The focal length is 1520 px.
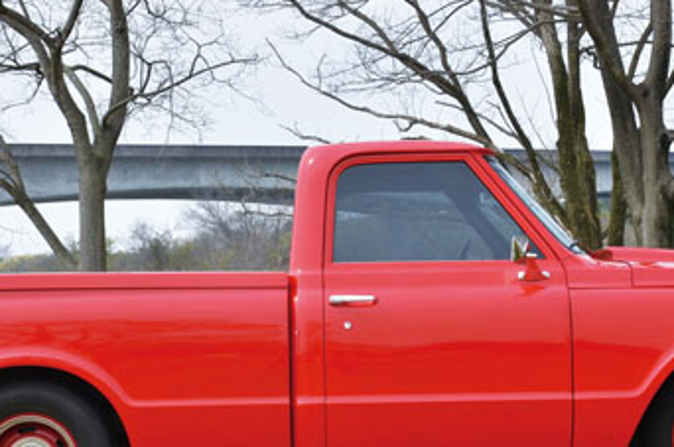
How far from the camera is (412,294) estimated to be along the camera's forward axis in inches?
291

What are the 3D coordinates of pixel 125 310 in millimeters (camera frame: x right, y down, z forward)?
(-1010, 413, 7289)

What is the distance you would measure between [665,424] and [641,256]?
1106 millimetres

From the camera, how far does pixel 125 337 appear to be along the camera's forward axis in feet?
23.9

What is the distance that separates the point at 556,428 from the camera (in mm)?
7365

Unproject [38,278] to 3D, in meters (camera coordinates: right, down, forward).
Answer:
(-1.43, 0.26, 7.31)

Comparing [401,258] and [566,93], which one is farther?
[566,93]

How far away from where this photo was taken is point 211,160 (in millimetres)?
41297

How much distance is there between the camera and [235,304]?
287 inches

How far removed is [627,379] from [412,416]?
106 centimetres

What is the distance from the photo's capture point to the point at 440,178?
7681mm

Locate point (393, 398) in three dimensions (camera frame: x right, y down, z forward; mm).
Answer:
(269, 838, 7288)

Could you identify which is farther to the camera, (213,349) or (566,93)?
(566,93)

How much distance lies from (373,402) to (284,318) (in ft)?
1.92

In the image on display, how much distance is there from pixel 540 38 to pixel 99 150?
7017 mm

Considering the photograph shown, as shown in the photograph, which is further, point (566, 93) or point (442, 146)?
point (566, 93)

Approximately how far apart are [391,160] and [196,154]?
32.5 metres

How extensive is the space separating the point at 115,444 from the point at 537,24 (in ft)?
32.1

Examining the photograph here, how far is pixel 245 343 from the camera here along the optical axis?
23.8 feet

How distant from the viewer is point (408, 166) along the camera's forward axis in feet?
25.3

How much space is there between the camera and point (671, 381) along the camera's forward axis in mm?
7508
